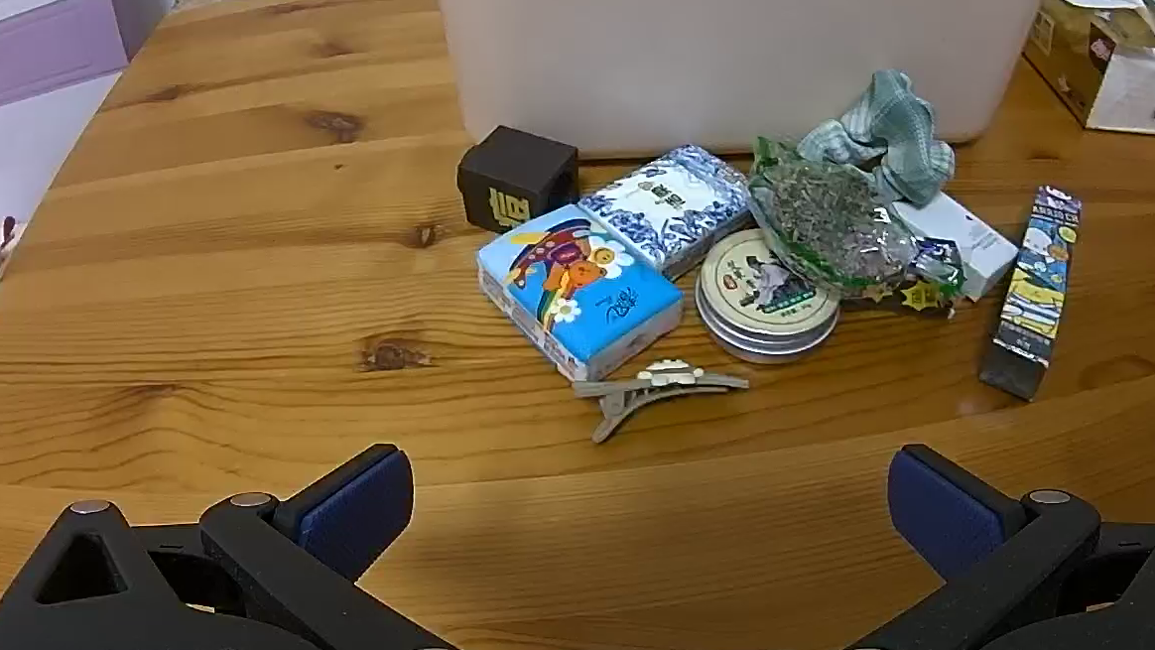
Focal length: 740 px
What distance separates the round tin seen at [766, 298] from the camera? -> It's 0.264 metres away.
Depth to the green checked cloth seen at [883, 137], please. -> That's 0.304 metres.
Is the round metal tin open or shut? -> The tin is shut, with its lid on.
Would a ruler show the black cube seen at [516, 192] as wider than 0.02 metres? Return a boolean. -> True
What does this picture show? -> It shows an open gripper facing an assortment of small household items on a wooden table in front of a pale plastic container.
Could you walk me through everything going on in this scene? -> A wooden table holds a cluster of small items, including a dark cube-shaped box, two patterned packets, a round tin, a clear bag of dried plant-like bits, a green fabric scrunchie, a hair clip and a slim cartoon-printed box. A large pale plastic container stands behind them, with part of a cardboard box at the upper right. The two dark jaws of a gripper reach in from the bottom, spread apart and empty.
